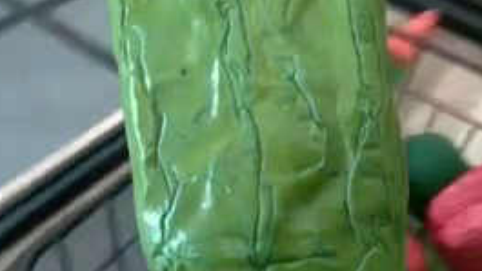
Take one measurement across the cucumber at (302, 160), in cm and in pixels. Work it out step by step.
Real span ≈ 3.8 cm
Opposite edges: (135, 187), (401, 145)
Apparent span = √((401 - 135)² + (187 - 145)²) = 269 px
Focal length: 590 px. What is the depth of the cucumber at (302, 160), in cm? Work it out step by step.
Depth = focal length · real span / apparent span = 590 · 3.8 / 269 = 8.3 cm
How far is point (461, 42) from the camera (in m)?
0.61
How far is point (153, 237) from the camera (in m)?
0.08
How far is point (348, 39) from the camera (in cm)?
8.0
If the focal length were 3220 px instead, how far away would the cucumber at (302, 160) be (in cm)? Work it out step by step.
Depth = focal length · real span / apparent span = 3220 · 3.8 / 269 = 45.5 cm
